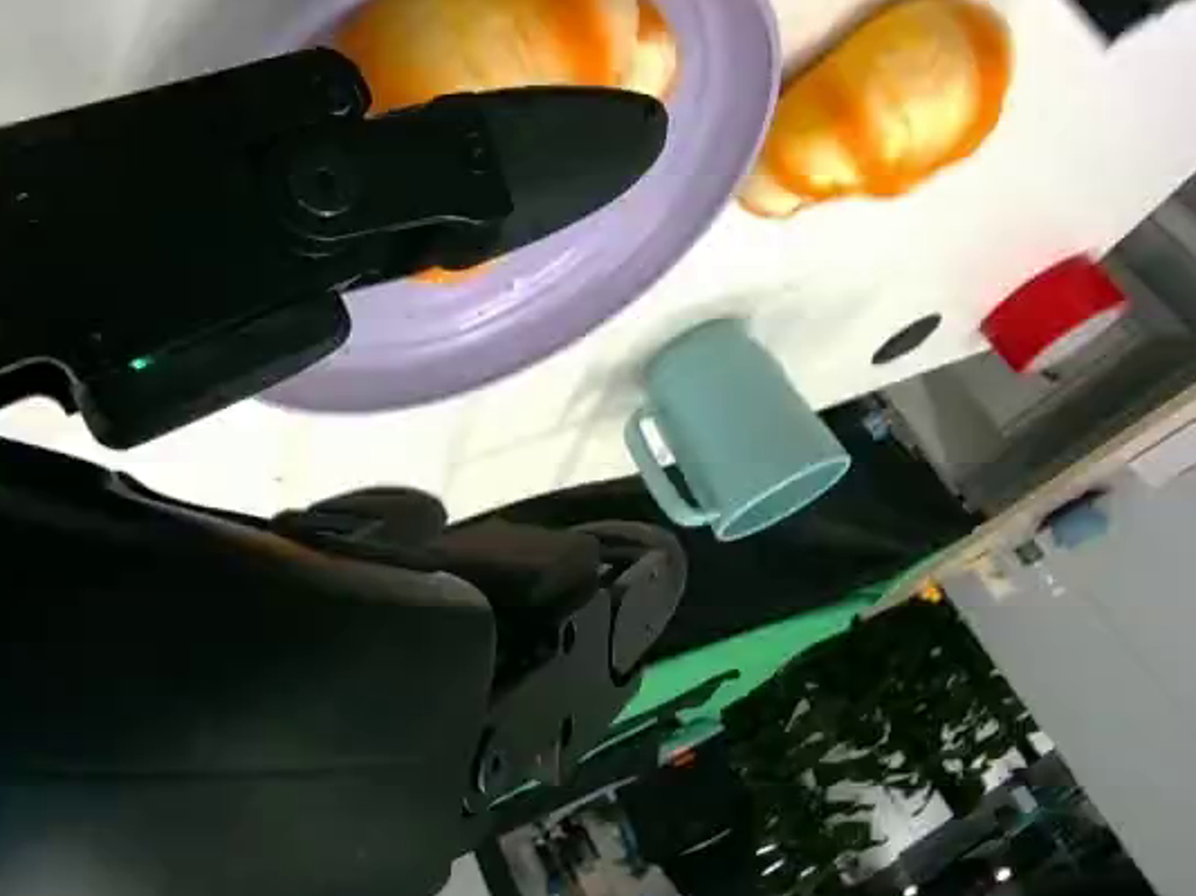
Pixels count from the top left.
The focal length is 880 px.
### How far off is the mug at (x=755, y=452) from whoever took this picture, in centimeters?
roughly 42.3 centimeters

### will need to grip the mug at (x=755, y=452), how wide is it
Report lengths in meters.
roughly 0.090 meters

